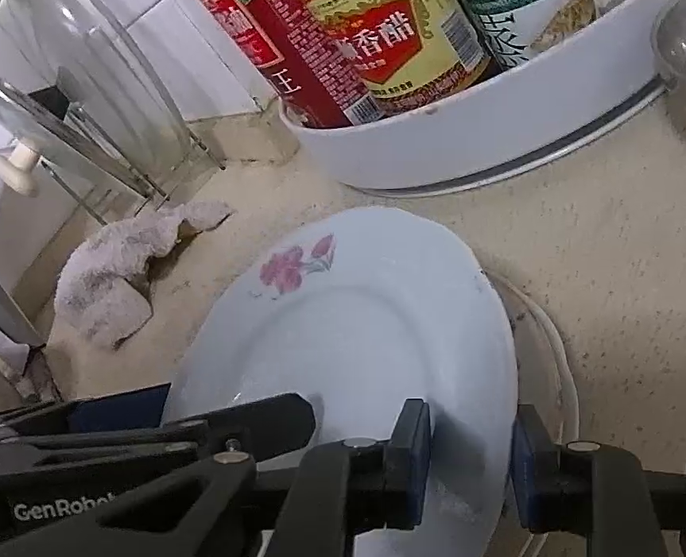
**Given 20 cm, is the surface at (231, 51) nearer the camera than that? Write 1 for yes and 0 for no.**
0

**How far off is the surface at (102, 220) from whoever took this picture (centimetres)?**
The depth is 65.8 cm.

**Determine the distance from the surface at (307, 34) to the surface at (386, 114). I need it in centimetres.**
I'd say 5.9 cm.

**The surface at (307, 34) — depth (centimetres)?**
About 28.6 cm.

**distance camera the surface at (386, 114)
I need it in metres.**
I'd estimate 0.295 m.

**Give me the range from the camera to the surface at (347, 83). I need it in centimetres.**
30.7 cm.

